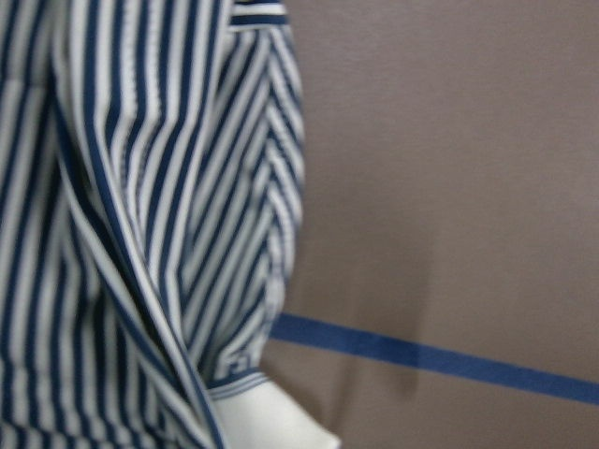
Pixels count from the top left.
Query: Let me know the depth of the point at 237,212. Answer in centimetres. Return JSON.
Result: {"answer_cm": 14.0}
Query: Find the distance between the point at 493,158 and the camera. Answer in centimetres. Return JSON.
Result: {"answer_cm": 17.3}
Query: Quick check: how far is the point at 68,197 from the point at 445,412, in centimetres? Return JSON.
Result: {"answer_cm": 15.7}
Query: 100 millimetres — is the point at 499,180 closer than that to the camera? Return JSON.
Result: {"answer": false}
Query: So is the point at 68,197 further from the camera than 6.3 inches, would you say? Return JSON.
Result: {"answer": false}
